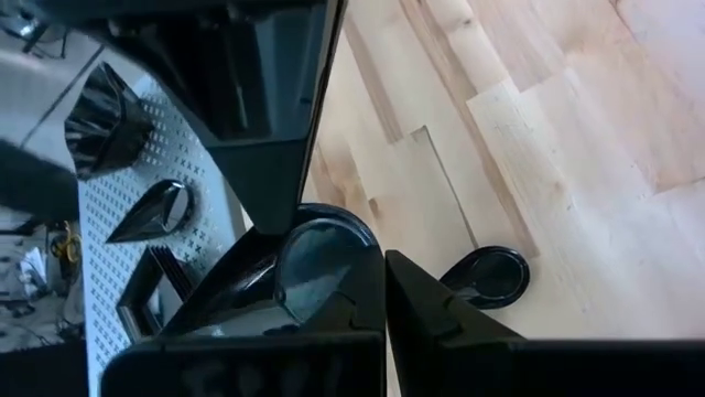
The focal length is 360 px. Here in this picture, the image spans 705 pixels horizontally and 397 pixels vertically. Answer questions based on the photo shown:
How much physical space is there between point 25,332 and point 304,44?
3.52m

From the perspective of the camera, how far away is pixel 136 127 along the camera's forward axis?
322mm

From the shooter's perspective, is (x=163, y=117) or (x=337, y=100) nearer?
(x=163, y=117)

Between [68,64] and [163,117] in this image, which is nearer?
[163,117]

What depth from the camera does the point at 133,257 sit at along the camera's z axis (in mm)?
327

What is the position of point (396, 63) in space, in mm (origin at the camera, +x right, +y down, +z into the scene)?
(44, -151, 388)

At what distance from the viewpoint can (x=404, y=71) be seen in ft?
1.25

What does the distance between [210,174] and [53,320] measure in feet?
10.21

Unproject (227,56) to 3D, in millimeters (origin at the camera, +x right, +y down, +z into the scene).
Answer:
(-30, -34, 84)

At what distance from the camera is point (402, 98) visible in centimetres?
37.8

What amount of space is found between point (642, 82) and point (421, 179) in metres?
0.19

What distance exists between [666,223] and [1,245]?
12.220 ft

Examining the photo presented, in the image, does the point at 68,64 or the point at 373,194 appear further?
the point at 68,64

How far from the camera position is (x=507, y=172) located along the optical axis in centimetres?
31.2

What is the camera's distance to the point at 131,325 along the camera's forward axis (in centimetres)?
26.8

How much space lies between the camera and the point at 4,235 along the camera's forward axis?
264.9cm

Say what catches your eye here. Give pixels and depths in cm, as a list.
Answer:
- black teardrop plate (320, 259): 11.8 cm

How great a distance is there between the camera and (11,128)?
132.73 inches
